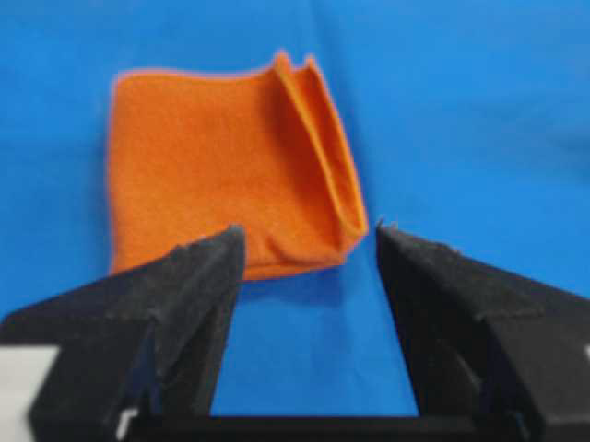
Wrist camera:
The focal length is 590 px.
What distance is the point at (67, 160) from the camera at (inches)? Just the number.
15.2
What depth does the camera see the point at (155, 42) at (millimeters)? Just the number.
440
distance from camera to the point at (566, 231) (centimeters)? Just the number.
36.8
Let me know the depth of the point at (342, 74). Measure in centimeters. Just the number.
42.9
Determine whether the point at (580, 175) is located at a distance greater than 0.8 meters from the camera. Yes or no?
No
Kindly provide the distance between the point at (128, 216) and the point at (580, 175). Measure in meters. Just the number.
0.294
